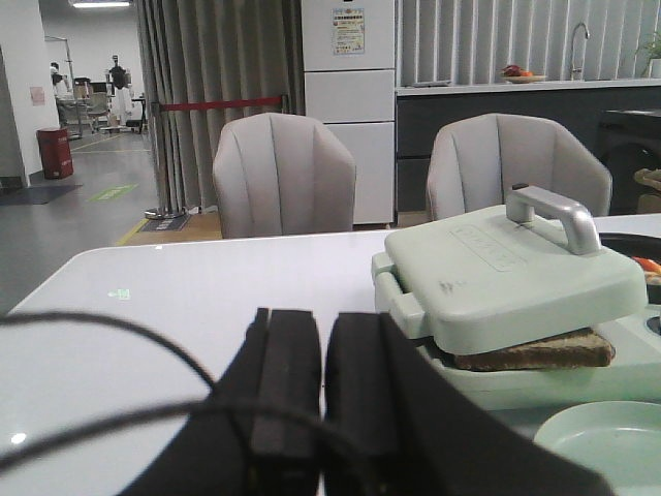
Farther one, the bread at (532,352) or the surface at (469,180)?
That would be the surface at (469,180).
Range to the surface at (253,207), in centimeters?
Approximately 173.7 centimeters.
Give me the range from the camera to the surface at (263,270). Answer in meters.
0.763 meters, roughly.
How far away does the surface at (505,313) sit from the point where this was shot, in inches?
Somewhere near 14.7 inches.
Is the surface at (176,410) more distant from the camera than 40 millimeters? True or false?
True.
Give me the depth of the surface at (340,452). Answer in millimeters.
It's about 75 millimeters away.
